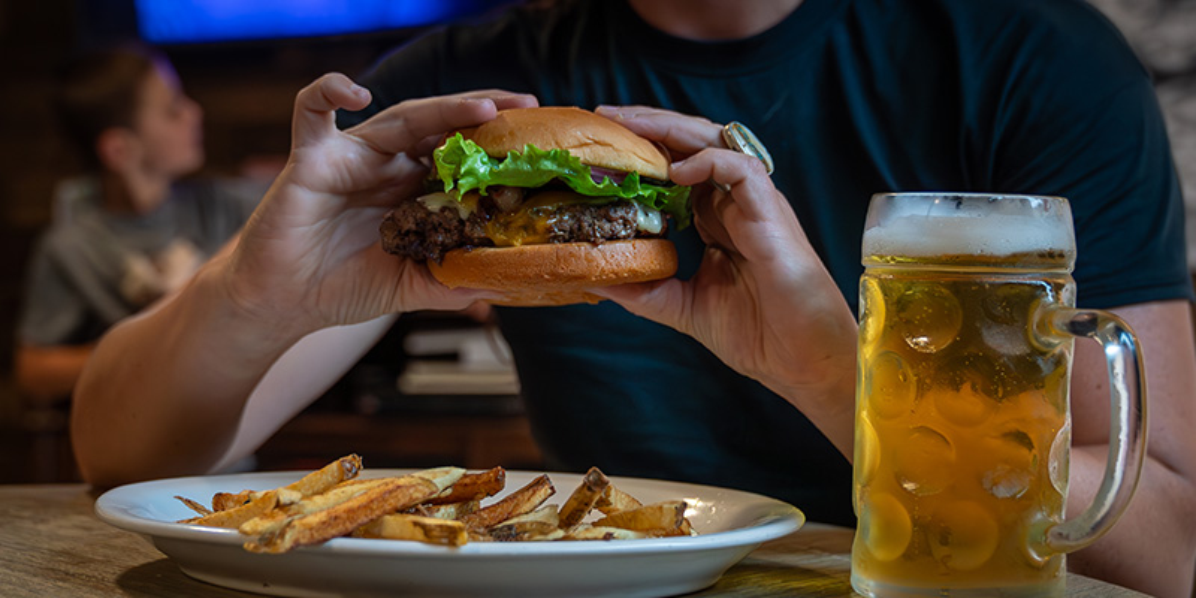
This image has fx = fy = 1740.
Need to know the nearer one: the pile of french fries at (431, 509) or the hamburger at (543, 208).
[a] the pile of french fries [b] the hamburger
a
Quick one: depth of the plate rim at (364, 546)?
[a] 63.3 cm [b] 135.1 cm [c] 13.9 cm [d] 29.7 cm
a
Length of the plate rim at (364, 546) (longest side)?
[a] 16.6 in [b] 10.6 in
b
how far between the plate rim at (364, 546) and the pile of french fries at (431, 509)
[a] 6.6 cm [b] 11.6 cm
a
